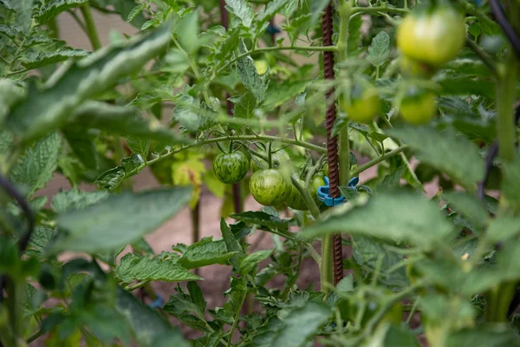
### the blue plastic plant clip, width
I'd say 3.2 centimetres.

### Estimate the actual length of the tomato cluster near (266, 177).
Maybe 12.1 centimetres.

### Report the longest visible dimension of the blue plastic plant clip.
around 4.7 centimetres

### What's the actual width across the green tomato near (270, 186)?
Maybe 4.6 centimetres.

### Please tell me how long the green leaf near (81, 84) is.
I'd say 13.1 centimetres.

